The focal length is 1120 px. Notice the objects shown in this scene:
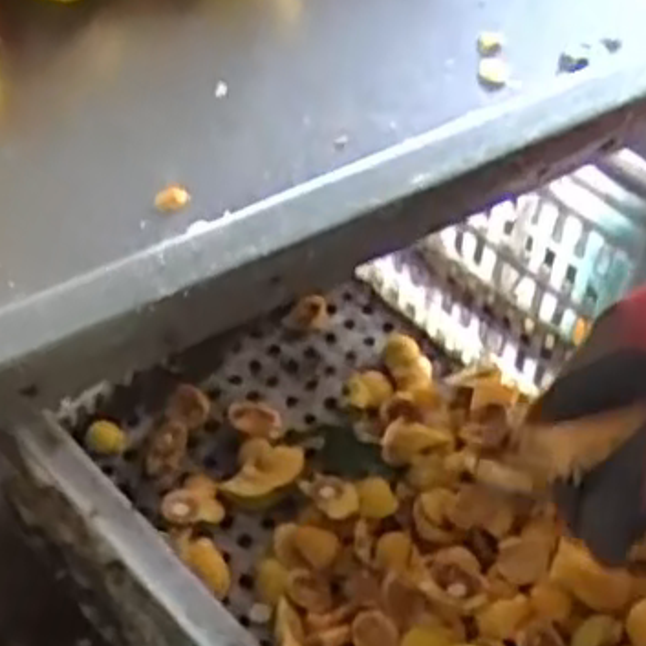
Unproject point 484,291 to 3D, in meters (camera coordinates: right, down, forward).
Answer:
(0.117, -0.023, 0.818)

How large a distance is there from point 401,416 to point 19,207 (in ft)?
1.455

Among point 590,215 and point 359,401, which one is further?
point 359,401

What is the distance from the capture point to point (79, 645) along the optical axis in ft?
2.465

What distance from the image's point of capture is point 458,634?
0.715 meters

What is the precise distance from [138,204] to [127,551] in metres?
0.155

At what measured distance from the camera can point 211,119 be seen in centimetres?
46.4

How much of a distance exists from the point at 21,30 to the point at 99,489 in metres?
0.233

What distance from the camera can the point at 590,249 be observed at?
703 mm

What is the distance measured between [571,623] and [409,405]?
20.7 cm

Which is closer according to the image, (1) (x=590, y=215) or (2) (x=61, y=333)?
(2) (x=61, y=333)

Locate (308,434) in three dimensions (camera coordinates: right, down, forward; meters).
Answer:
(-0.011, 0.083, 0.836)

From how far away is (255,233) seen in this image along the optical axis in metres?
0.366

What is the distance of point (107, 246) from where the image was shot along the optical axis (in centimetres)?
42.8

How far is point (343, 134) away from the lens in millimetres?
472

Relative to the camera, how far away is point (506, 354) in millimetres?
834

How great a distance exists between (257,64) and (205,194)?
3.37 inches

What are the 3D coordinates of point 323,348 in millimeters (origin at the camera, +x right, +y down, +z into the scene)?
(0, 20, 889)

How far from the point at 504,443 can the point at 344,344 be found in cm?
15.5

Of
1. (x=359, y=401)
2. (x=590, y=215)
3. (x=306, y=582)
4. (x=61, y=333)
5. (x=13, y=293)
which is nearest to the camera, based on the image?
(x=61, y=333)

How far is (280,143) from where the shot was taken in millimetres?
467

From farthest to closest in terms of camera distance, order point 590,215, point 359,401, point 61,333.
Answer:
1. point 359,401
2. point 590,215
3. point 61,333

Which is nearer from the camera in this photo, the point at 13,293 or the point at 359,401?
the point at 13,293
